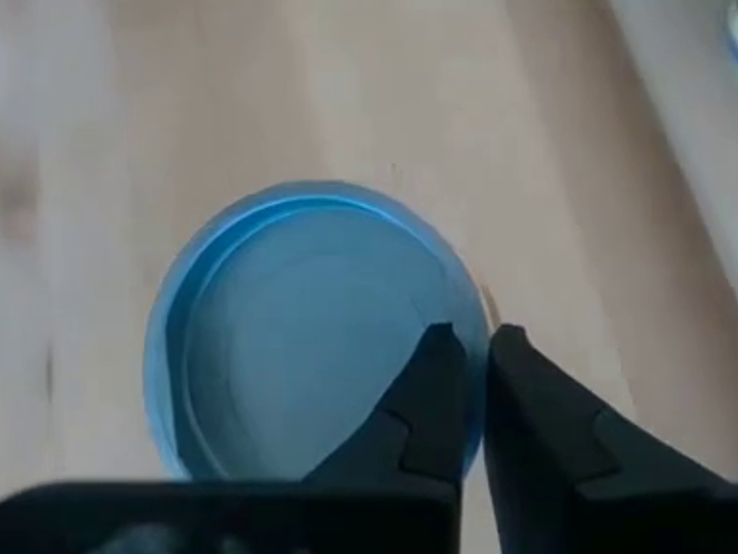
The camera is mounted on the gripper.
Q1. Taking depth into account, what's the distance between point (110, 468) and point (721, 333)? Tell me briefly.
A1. Straight line: 24.9 cm.

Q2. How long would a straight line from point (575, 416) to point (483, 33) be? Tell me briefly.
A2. They're about 23.1 cm apart.

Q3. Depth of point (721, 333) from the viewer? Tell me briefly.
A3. I'd estimate 22.2 cm.

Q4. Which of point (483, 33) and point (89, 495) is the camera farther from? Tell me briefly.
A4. Point (483, 33) is further away.

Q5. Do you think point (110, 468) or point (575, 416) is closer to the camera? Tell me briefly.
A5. Point (575, 416).

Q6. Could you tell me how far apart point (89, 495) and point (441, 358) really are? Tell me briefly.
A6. Roughly 6.2 cm in a straight line.

